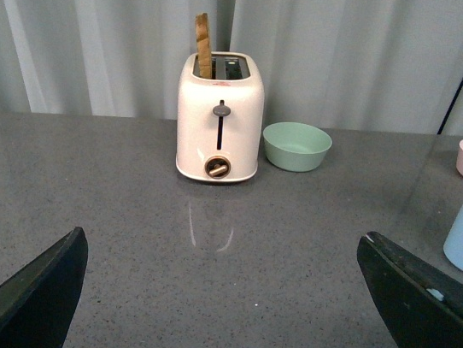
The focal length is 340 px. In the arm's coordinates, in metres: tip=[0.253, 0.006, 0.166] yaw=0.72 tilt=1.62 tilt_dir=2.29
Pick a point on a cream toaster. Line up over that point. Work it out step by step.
Cream toaster: at (220, 109)
Going straight down, the gripper lands: below the image
Offset right in the image ≈ 0.039 m
Offset up in the image ≈ 0.365 m
Image right, in the arm's axes = (cos(yaw), sin(yaw)) = (cos(0.72), sin(0.72)) = (0.752, 0.659)
Image up, in the arm's axes = (-sin(yaw), cos(yaw)) = (-0.659, 0.752)
Move = offset right × image right + offset up × image up = 0.039 × (0.752, 0.659) + 0.365 × (-0.659, 0.752) = (-0.211, 0.300) m
Goal = tip + move = (0.253, 0.006) + (-0.211, 0.300) = (0.042, 0.306) m
Length of the move = √((-0.211)² + 0.300²) = 0.367 m
Lined up already (within 0.02 m)? 0.367 ≥ 0.02, so no
